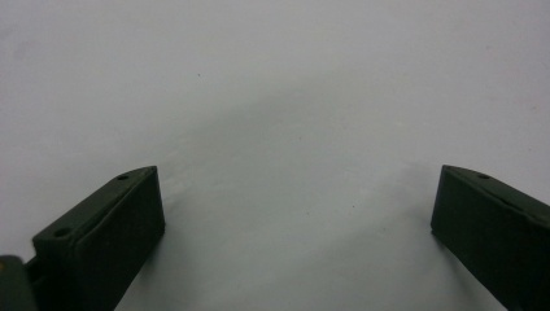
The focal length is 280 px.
Of the surface at (383, 58) and the surface at (435, 231), the one in front from the camera's view is the surface at (435, 231).
Of the surface at (538, 149) and the surface at (531, 69), the one in front from the camera's view is the surface at (538, 149).
The depth at the surface at (510, 110) is 12.1 cm.
The surface at (221, 44) appears at a camera distance of 13.5 cm.
Looking through the camera, the surface at (103, 66) is about 12.5 cm away.
